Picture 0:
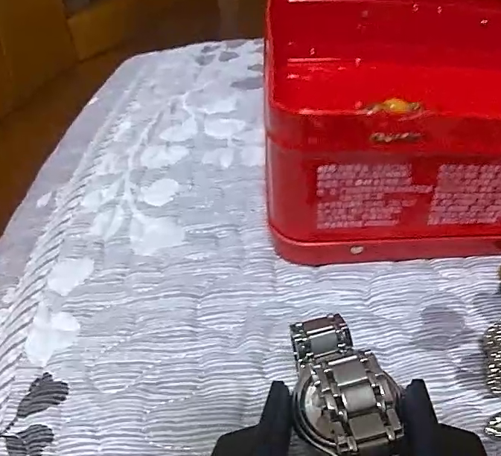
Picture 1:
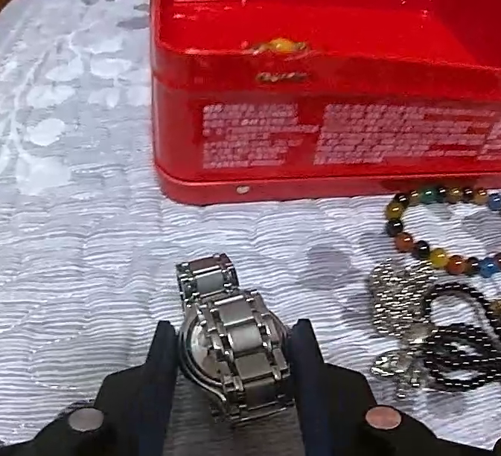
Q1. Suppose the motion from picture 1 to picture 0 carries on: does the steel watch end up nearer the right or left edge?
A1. right

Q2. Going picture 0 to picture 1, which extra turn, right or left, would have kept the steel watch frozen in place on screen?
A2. left

